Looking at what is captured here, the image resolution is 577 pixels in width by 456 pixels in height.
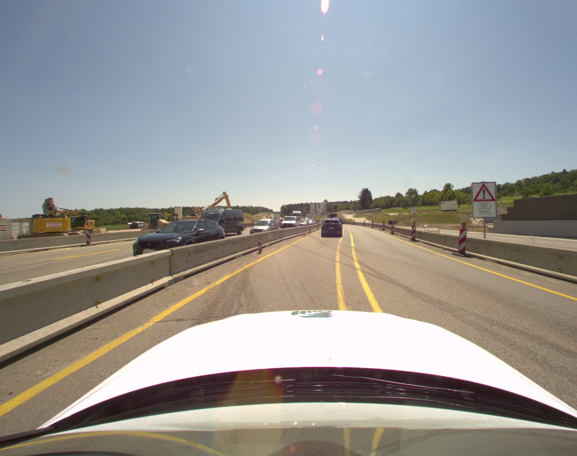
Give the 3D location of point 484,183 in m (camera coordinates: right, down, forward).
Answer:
(11.04, -2.48, 13.00)

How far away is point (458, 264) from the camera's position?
7950 mm

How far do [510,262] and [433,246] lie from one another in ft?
20.2

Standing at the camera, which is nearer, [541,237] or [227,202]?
[541,237]

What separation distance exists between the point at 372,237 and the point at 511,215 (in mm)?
28240

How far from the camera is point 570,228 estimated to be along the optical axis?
26227mm

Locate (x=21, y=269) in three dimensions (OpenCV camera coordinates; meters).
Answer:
(-9.34, 1.42, 9.66)

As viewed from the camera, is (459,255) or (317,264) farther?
(459,255)

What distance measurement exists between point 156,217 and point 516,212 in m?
48.8

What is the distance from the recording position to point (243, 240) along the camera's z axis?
10810mm

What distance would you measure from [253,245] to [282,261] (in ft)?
10.1

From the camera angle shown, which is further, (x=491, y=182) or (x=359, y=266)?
(x=491, y=182)

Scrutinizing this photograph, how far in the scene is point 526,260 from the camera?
717 cm

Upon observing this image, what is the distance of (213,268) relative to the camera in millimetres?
7899

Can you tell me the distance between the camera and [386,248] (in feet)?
41.2

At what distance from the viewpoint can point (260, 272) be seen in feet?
23.7

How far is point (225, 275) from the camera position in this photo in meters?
6.82

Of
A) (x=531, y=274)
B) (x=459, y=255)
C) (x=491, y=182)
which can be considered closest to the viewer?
(x=531, y=274)

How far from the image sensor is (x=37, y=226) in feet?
99.8

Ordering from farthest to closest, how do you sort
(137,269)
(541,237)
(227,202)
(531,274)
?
(227,202) → (541,237) → (531,274) → (137,269)

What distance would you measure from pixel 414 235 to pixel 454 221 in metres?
62.1

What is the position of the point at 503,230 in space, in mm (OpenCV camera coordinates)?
(32000, 344, 34386)

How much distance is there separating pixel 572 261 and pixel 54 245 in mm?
24943
